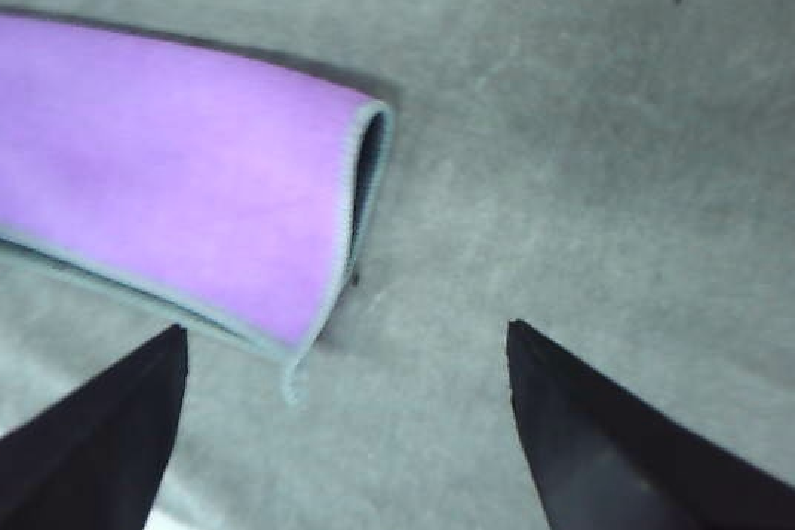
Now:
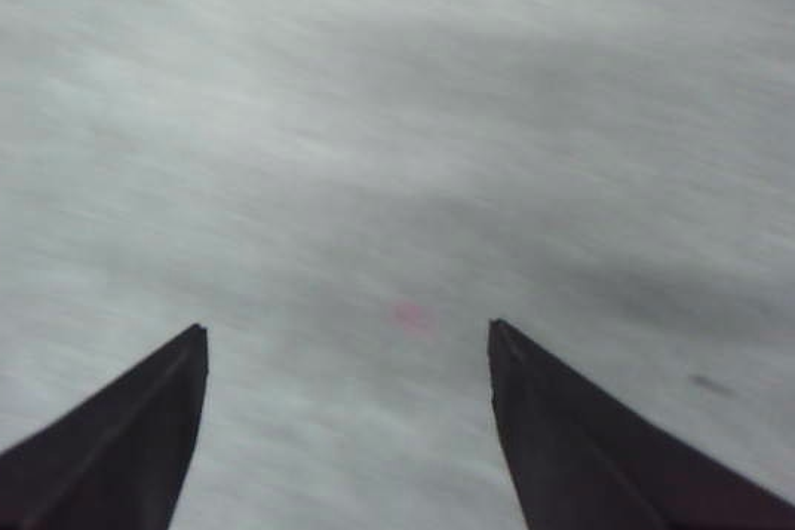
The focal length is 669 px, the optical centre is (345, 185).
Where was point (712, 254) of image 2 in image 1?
out of view
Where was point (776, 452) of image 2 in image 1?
out of view
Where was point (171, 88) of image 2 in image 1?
out of view
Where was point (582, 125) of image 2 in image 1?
out of view
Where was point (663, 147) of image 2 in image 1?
out of view
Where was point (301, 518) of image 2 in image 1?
[450, 146]
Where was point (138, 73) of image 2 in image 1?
out of view
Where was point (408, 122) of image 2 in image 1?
out of view
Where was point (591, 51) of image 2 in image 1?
out of view
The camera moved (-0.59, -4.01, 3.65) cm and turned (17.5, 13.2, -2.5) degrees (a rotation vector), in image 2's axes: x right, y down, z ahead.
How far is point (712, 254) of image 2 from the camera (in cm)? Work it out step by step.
In image 1: out of view, so can't triangulate
Depth ≈ 20.9 cm
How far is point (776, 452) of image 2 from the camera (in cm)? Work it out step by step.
In image 1: out of view, so can't triangulate
Depth ≈ 19.0 cm
